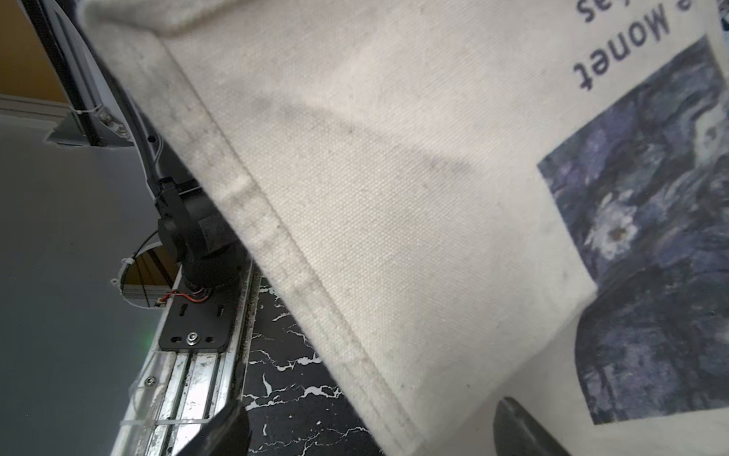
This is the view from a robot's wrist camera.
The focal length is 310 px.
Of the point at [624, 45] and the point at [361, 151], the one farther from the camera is the point at [624, 45].
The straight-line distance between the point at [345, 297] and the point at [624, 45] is 0.162 m.
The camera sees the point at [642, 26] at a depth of 0.140 m.
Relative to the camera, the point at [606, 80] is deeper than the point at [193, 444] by 0.055 m.
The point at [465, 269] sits 0.118 m from the camera.
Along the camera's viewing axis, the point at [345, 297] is 0.102 m out.
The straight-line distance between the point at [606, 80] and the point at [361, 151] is 0.121 m.
